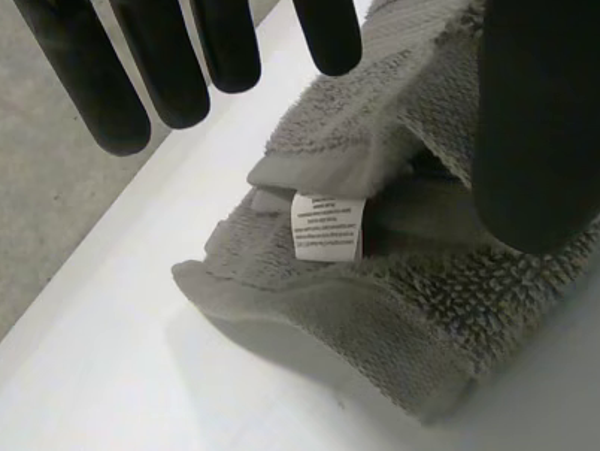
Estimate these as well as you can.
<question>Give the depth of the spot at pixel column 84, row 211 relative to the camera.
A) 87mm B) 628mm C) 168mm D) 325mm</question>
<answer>B)</answer>
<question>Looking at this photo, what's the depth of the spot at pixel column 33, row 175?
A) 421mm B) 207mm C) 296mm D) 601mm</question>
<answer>D)</answer>
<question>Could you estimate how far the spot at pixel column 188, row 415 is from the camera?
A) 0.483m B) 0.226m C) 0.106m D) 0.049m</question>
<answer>B)</answer>
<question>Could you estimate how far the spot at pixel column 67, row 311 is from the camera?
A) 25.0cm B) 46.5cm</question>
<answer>B)</answer>
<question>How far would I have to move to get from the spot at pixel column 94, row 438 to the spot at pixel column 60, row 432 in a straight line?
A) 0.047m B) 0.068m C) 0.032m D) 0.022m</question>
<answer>A)</answer>
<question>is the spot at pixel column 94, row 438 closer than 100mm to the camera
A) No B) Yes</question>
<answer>A)</answer>
